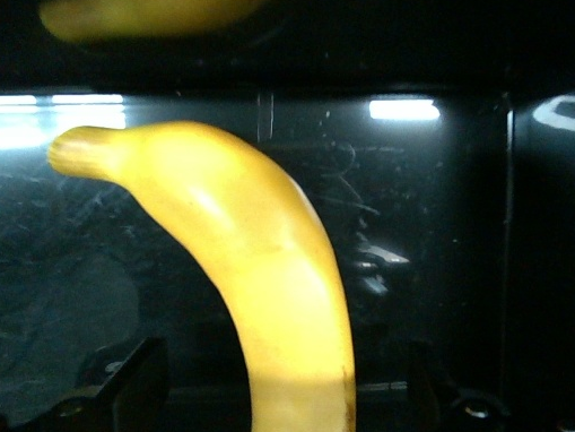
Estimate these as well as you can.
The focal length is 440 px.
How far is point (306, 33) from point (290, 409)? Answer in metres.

0.103 m.

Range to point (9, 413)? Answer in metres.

0.169 m.

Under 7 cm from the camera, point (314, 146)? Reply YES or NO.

NO.

